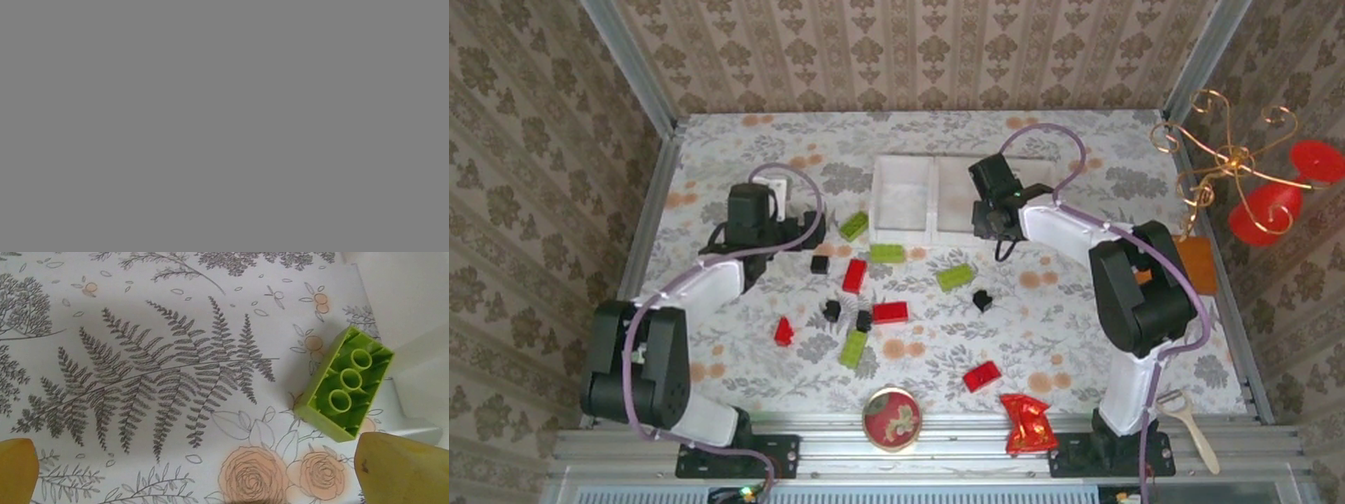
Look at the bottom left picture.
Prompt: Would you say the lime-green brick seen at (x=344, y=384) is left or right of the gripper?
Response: right

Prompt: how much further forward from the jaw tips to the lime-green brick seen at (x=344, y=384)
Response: approximately 84mm

